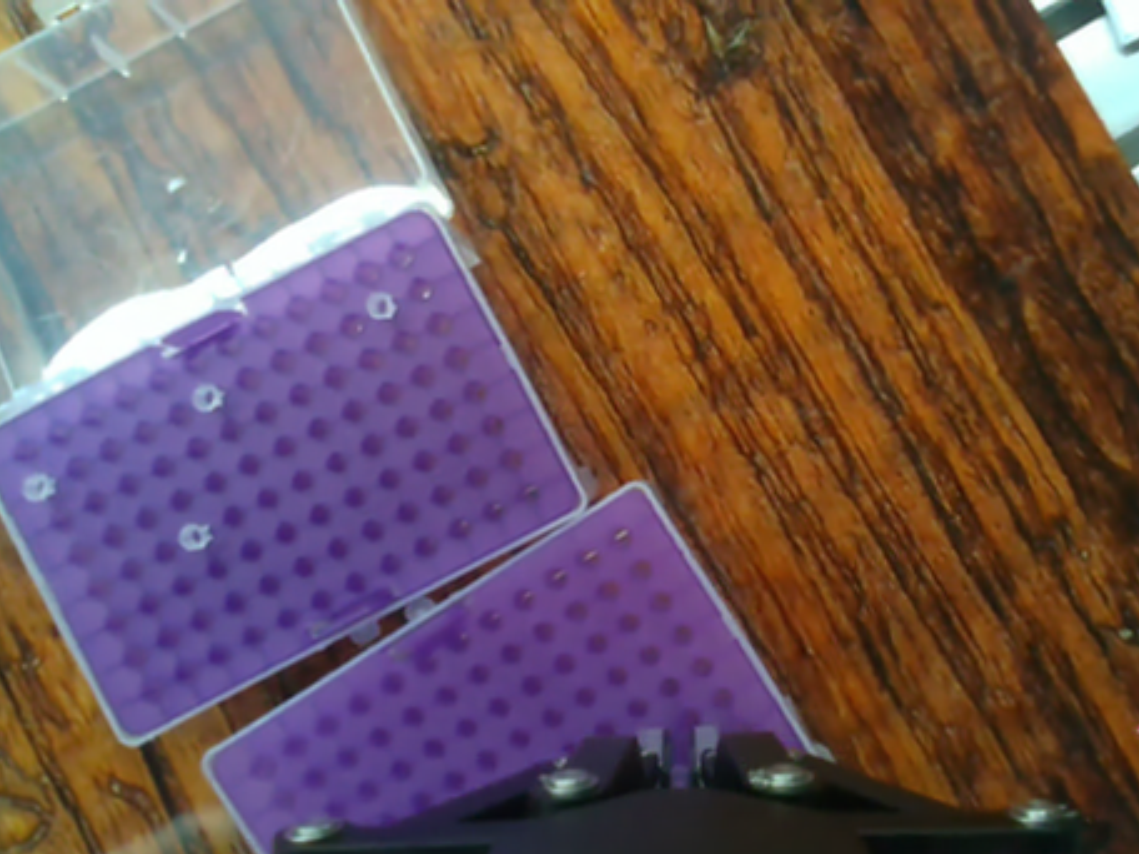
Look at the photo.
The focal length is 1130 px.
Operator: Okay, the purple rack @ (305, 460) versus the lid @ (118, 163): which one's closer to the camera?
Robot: purple rack
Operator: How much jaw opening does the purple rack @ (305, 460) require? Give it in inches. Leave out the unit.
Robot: 3.1
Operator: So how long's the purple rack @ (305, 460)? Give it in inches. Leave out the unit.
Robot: 4.8
